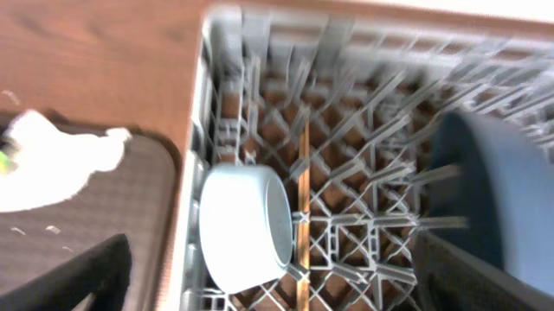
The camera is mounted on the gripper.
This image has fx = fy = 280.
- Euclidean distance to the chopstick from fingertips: 23 centimeters.
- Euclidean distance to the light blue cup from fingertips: 13 centimeters.
